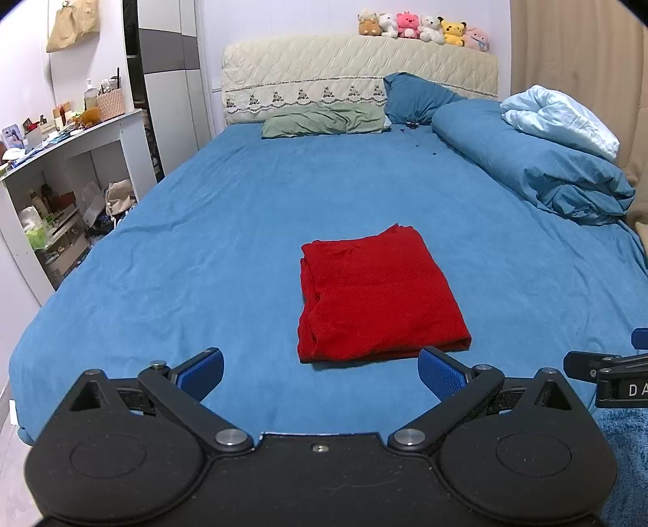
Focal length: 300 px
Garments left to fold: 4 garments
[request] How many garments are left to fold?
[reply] There are 4 garments left to fold.
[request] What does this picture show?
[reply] A bedroom seen from behind a black gripper, with a folded cloth lying on a large bed and a row of plush toys behind the headboard.
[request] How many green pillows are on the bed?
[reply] Just one.
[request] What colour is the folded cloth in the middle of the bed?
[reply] The folded cloth is red.
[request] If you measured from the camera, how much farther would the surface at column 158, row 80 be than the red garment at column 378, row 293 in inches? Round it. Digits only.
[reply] 28
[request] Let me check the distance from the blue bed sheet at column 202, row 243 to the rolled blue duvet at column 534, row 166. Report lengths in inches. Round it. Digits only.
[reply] 35
